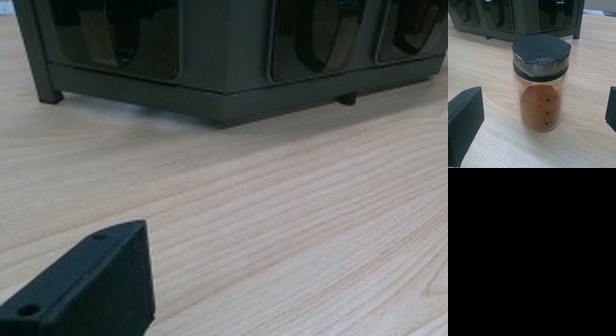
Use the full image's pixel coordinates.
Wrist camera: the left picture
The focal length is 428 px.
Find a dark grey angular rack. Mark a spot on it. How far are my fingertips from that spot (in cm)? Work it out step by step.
Where the fingertips would meet: pixel (325, 243), depth ≈ 11.4 cm
Dark grey angular rack: pixel (248, 38), depth ≈ 28.2 cm
Forward = object depth − fingertip depth = 28.2 − 11.4 = 16.8 cm
Right of the fingertips ≈ -3.6 cm
Down from the fingertips ≈ -12.5 cm
Distance = √(forward² + right² + down²) = √(16.8² + (-3.6)² + (-12.5)²) = 21.2 cm
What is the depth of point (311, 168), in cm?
30.2
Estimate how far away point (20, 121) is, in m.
0.300
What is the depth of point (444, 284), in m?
0.230
